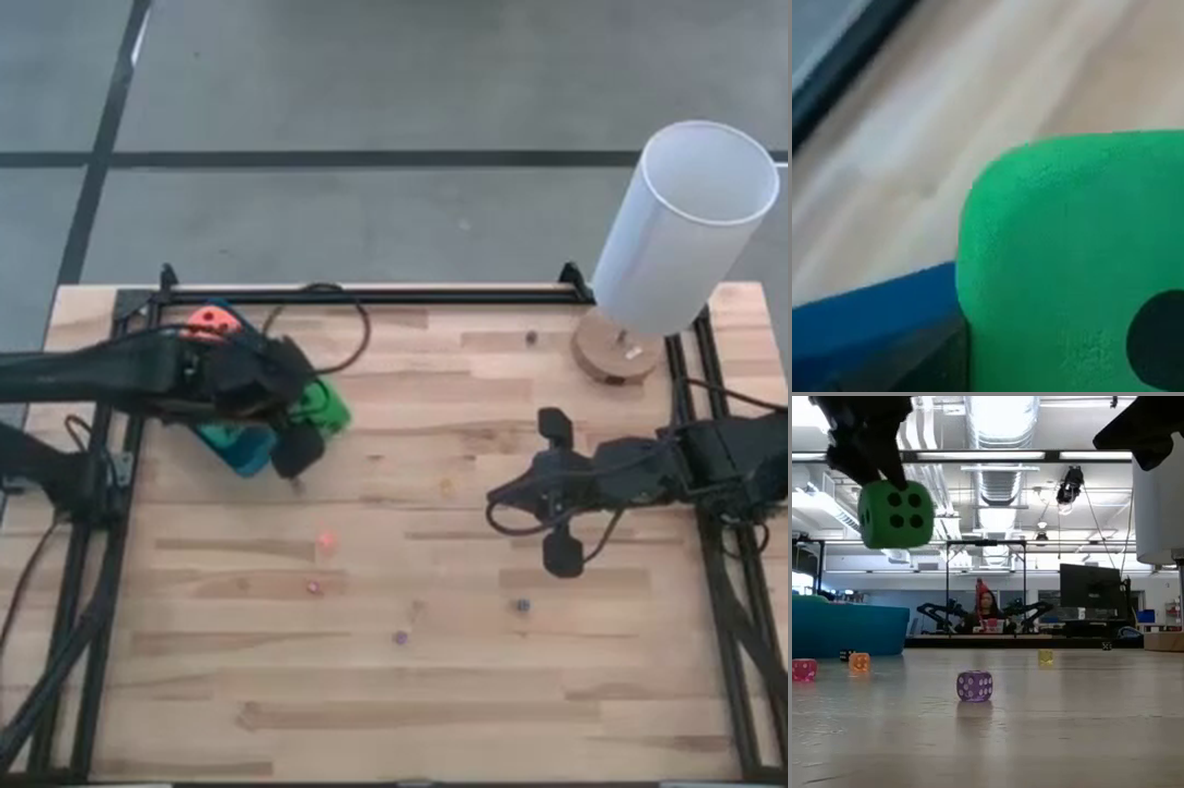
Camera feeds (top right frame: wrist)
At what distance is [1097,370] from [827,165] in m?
0.329

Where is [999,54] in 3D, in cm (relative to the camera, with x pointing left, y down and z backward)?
(-0.9, -9.3, -38.7)

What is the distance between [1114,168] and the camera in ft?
0.322

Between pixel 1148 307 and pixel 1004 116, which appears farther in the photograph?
pixel 1004 116

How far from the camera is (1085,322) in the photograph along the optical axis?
95mm

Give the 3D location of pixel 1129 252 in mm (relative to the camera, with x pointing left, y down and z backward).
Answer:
(-24, 10, -95)

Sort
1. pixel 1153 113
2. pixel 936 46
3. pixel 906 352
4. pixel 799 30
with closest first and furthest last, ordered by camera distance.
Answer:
pixel 906 352, pixel 1153 113, pixel 936 46, pixel 799 30

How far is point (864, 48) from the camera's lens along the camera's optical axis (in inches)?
16.17

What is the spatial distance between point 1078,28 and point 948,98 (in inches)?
3.79

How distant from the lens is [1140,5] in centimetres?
36.8

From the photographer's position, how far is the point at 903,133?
1.274 feet

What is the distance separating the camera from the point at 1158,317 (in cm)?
9.2

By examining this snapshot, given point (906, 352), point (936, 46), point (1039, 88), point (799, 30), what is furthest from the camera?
point (799, 30)

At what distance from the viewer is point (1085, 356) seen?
0.094 meters

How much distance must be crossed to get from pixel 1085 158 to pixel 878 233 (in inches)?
11.15

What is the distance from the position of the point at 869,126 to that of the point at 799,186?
58 millimetres

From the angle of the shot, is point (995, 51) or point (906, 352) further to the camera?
point (995, 51)

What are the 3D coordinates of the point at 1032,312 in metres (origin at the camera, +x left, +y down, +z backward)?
(-0.008, 0.020, -0.098)

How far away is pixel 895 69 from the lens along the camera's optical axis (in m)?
0.407

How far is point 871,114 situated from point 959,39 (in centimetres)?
7.6

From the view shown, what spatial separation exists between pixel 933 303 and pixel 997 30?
19.7 centimetres

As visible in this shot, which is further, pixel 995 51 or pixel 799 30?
pixel 799 30

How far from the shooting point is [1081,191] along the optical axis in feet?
0.324
